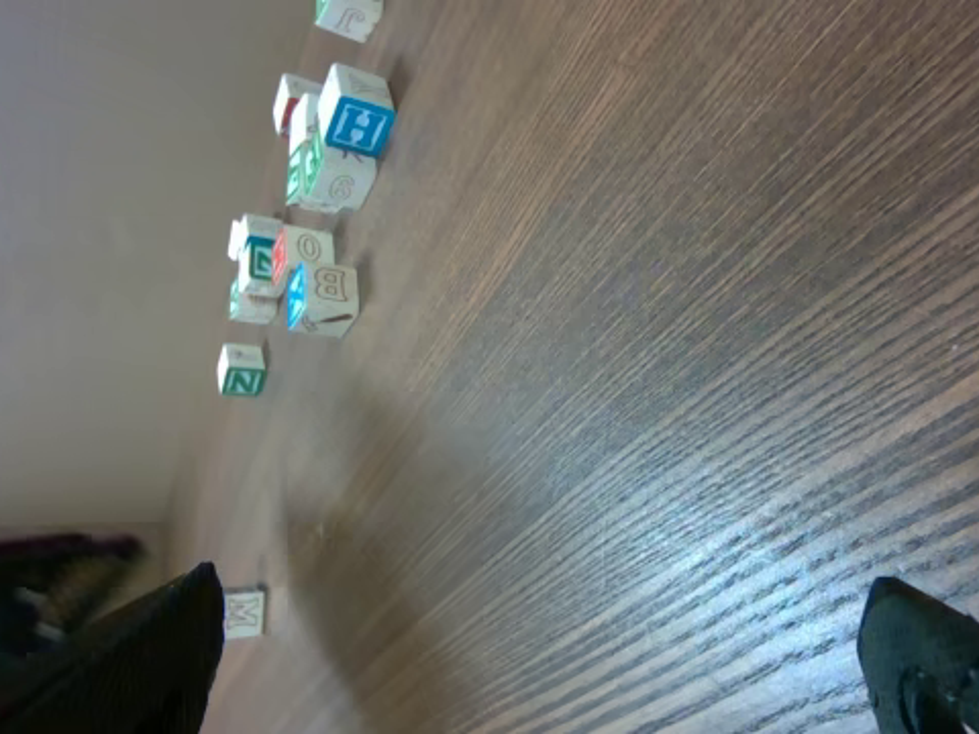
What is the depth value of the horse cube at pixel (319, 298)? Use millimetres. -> 346 mm
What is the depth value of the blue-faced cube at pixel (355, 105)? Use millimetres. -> 331 mm
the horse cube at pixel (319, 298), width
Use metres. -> 0.037 m
